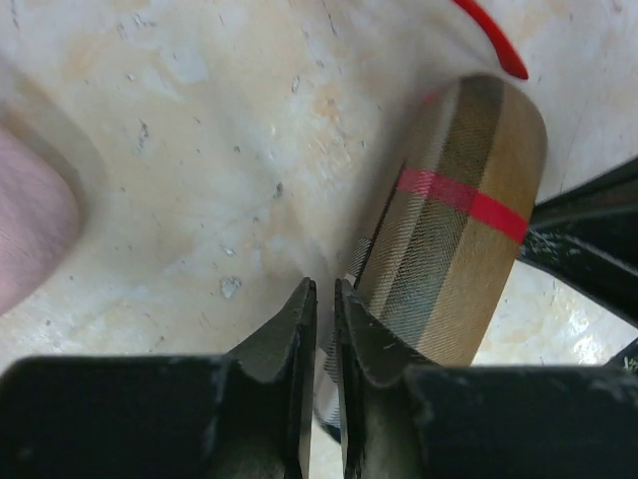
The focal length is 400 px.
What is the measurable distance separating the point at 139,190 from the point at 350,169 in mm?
83

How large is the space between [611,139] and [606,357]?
0.127 metres

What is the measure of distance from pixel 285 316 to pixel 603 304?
0.446 ft

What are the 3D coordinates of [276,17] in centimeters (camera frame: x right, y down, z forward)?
(-1.6, -8.5, 15.1)

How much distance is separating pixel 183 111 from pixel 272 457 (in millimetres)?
125

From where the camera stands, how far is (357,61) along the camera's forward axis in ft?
0.533

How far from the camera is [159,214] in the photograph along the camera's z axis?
149mm

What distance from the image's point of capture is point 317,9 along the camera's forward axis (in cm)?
15.5

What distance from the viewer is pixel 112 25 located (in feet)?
0.446

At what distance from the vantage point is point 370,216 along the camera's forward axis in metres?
0.164

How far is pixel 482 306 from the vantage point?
154mm

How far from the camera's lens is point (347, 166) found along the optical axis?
168 millimetres

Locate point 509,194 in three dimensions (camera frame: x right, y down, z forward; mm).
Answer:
(73, -17, 150)

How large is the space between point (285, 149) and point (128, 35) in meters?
0.067

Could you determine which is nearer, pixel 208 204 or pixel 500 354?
pixel 208 204

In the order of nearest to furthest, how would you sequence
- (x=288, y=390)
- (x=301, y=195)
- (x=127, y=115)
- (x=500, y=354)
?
(x=288, y=390) < (x=127, y=115) < (x=301, y=195) < (x=500, y=354)

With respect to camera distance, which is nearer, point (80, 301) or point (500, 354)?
point (80, 301)

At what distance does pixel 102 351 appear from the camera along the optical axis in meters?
0.151

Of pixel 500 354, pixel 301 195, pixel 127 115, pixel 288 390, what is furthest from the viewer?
pixel 500 354

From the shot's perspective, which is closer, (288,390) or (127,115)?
(288,390)

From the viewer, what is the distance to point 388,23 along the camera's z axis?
0.164 metres

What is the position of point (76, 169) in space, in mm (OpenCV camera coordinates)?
(-85, -24, 139)
